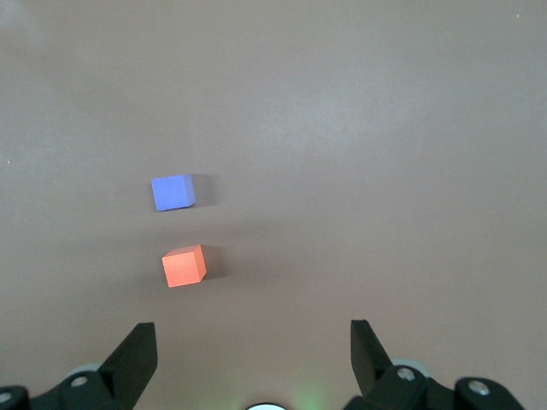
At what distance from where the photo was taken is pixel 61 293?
0.704 m

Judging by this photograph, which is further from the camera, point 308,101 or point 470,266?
point 470,266

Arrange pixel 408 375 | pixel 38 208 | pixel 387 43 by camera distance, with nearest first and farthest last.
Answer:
pixel 408 375, pixel 387 43, pixel 38 208

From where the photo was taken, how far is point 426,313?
0.704m

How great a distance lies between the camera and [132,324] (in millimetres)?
712

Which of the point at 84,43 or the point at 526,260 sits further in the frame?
the point at 526,260

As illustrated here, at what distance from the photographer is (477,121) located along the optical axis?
0.648 meters

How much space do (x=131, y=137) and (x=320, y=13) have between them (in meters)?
0.441

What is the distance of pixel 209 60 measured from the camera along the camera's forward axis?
2.088 feet

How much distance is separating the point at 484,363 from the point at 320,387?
36.4 cm

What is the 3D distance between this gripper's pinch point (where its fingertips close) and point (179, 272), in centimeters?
49.8

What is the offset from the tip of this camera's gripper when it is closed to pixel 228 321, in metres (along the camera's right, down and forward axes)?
(-0.090, 0.189, 0.547)

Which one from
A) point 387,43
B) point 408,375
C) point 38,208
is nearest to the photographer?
point 408,375

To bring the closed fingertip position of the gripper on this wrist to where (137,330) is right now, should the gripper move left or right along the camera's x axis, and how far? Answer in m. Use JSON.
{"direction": "left", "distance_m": 0.053}

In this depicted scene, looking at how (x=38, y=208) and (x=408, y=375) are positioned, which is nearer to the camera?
(x=408, y=375)

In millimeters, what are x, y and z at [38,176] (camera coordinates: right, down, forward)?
(-484, -61, 670)

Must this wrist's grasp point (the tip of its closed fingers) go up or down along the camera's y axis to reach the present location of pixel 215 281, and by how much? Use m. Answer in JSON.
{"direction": "down", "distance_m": 0.099}

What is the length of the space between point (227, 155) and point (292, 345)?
16.93 inches

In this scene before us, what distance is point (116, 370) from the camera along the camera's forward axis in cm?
11.4

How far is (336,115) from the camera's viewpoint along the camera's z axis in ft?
2.130

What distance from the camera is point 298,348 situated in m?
0.718

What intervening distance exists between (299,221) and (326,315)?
21.3cm

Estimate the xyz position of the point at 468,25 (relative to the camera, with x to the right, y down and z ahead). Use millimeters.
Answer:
(368, -346, 624)

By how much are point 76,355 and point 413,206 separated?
2.607 ft

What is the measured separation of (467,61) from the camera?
63.3cm

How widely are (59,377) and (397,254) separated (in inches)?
31.07

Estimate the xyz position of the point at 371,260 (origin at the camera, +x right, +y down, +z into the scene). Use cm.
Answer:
(19.9, 11.2, 68.9)
